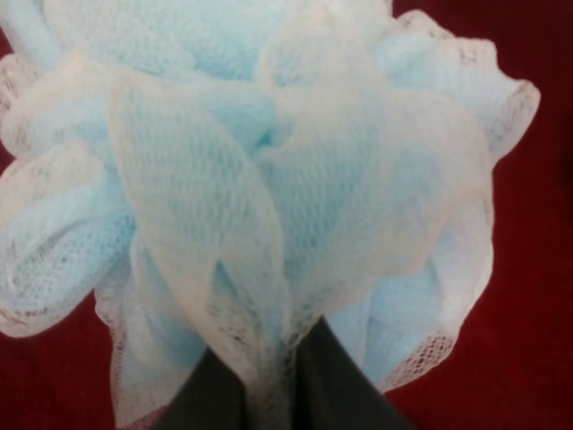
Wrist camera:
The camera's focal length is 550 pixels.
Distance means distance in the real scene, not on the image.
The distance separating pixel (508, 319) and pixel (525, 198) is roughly 8.0 cm.
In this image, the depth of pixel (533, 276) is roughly 31.4 cm.
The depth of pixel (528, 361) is 29.1 cm.
